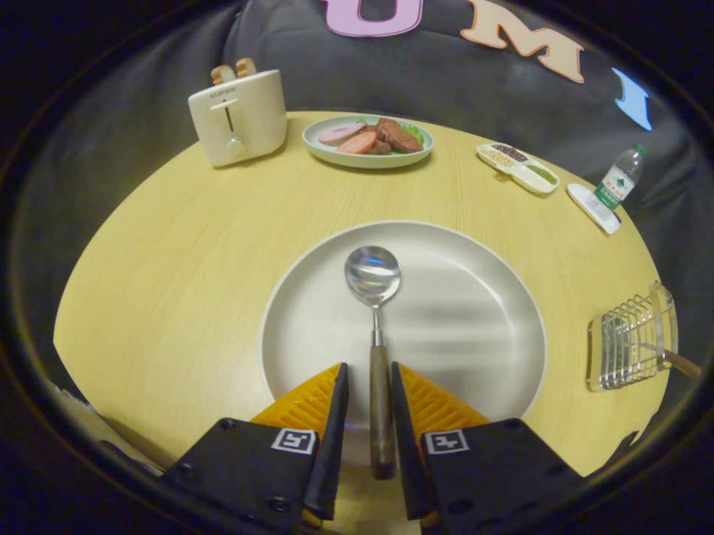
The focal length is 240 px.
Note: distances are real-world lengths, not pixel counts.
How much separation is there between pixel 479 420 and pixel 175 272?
1.024ft

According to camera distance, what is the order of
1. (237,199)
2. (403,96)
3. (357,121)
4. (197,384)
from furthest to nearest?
(403,96) → (357,121) → (237,199) → (197,384)

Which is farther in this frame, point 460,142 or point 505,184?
point 460,142

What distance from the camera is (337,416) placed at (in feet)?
0.286

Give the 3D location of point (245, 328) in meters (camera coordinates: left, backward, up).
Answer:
(0.098, -0.191, -0.059)

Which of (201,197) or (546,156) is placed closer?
(201,197)

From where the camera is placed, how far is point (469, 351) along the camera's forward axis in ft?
0.559

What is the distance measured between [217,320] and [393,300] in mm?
161

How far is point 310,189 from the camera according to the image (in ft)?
0.983

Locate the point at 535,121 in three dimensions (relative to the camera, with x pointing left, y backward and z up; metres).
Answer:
(-0.436, -0.377, 0.440)

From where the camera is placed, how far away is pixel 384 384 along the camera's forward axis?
5.06 inches

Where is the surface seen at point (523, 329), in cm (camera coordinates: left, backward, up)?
(-13.9, -16.4, -5.9)

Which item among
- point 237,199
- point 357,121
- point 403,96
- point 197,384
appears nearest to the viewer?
point 197,384

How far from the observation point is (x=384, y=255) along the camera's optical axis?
0.678 feet

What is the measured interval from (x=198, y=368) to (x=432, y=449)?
8.13 inches

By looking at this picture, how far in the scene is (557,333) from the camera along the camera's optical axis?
7.20 inches

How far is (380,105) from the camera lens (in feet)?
1.673

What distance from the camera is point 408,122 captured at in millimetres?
373

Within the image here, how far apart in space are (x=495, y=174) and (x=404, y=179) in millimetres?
176

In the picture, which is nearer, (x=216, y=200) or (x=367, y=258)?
(x=367, y=258)

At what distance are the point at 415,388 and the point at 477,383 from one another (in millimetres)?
80

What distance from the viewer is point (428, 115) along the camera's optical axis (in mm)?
498

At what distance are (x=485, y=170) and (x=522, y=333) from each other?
0.320 meters
